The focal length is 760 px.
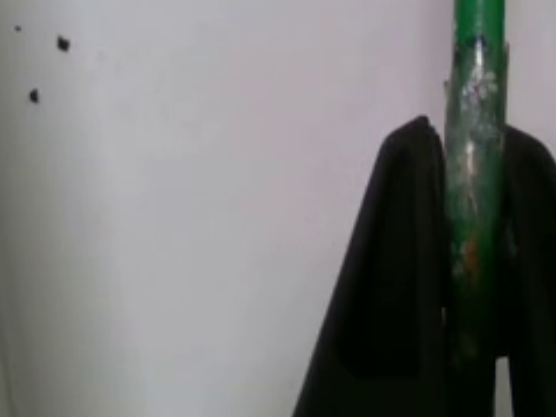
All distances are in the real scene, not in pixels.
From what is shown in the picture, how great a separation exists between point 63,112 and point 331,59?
0.08 meters

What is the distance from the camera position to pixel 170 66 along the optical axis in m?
0.22

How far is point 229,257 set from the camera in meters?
0.22

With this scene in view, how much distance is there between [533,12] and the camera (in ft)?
0.71

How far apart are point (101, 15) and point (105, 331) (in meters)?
0.09

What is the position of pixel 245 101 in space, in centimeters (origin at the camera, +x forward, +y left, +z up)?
(21.9, 0.9, 3.0)

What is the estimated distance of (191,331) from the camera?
0.22 metres

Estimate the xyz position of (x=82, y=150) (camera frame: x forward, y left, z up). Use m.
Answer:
(0.224, 0.054, 0.017)

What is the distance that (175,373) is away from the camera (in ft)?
0.72

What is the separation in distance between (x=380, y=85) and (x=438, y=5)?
0.03 metres

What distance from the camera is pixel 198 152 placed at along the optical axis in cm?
22.0

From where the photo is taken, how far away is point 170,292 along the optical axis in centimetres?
21.9

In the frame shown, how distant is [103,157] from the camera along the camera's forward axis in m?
0.22

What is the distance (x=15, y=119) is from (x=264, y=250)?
0.08 meters

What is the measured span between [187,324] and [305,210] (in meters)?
0.04

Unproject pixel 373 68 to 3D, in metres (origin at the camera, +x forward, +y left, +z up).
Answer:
(0.217, -0.028, 0.041)

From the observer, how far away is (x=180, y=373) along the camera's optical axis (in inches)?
8.59
